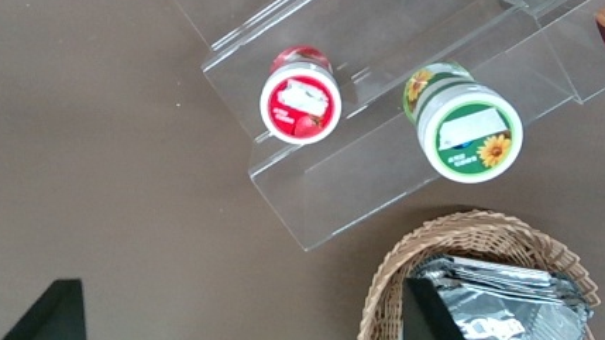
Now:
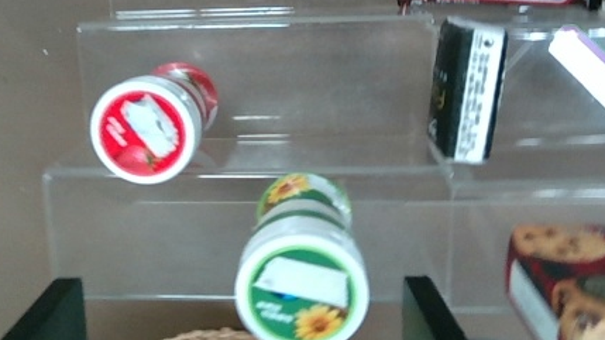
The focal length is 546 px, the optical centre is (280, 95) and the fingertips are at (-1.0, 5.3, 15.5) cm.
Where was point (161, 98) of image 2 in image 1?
[299, 76]
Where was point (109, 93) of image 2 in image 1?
[263, 94]
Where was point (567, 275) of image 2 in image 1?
out of view
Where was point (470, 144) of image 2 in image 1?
out of view
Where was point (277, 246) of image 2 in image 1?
[438, 118]
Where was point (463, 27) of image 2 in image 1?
out of view
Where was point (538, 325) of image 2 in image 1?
out of view
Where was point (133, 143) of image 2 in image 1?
[298, 116]
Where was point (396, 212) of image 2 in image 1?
[504, 59]
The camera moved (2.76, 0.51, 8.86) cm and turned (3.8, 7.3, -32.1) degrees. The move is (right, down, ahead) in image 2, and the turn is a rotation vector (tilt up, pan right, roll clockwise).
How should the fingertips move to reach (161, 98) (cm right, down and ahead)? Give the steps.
Match in image 1: (299, 76)
Lens distortion: small
Without the rotation = (299, 76) rotated by (-3.8, -7.3, 32.1) degrees = (230, 104)
Disparity in x = 230 - 161 = 69 px
Pixels from centre = 230 - 280 = -50 px
Depth = (focal length * move right - pixels from centre * move ahead) / disparity = (546 * 2.76 - (-50) * 8.86) / 69 = (1506.96 - (-443)) / 69 = 1949.96 / 69 = 28.3 cm
Right of the camera = (x - centre x) * depth / focal length = (161 - 280) * 28.3 / 546 = -6.2 cm
Down from the camera = (y - centre y) * depth / focal length = (98 - 95) * 28.3 / 546 = 0.2 cm
Offset = (right, down, depth) - fingertips = (-6.2, 0.2, 28.3) - (-1.0, 5.3, 15.5) = (-5.2, -5.1, 12.8) cm
Between the fingers? no
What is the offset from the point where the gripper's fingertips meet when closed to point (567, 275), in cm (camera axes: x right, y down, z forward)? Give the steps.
Match in image 1: out of view, so can't triangulate
Estimated depth ~ 25.0 cm
Right of the camera ~ 13.3 cm
Down from the camera ~ 8.4 cm
Offset = (right, down, depth) - fingertips = (13.3, 8.4, 25.0) - (-1.0, 5.3, 15.5) = (14.3, 3.1, 9.5) cm
Between the fingers? no
